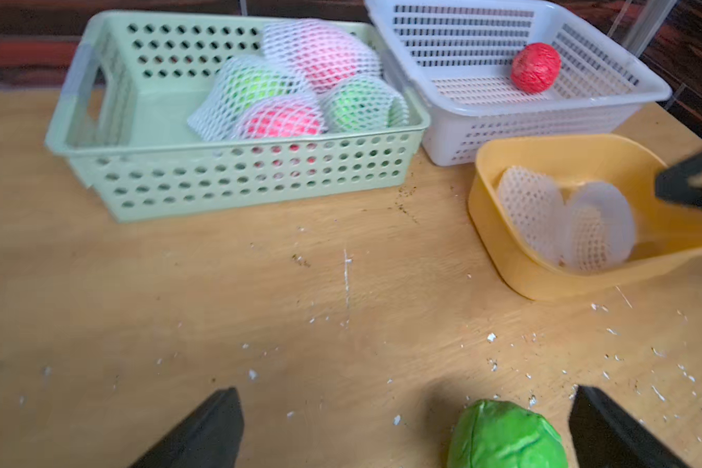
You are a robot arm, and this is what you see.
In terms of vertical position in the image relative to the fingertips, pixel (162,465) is further down.
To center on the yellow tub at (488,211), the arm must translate right.
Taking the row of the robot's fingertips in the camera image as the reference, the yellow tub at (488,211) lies above it.
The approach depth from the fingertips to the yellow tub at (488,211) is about 230 millimetres.
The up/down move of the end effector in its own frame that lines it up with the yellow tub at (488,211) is 63 millimetres down.
